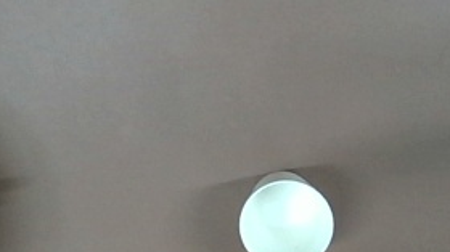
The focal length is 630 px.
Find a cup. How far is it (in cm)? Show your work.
Location: (286, 225)
Endpoints: (248, 201), (327, 247)
Size in the image = √((327 - 248)² + (247 - 201)²) = 91 px
Real size ≈ 7.5 cm
Distance = focal length · real size / size in the image = 630 · 7.5 / 91 = 51.9 cm
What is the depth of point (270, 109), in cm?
58.3
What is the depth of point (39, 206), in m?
0.607
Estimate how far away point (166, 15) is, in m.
0.571
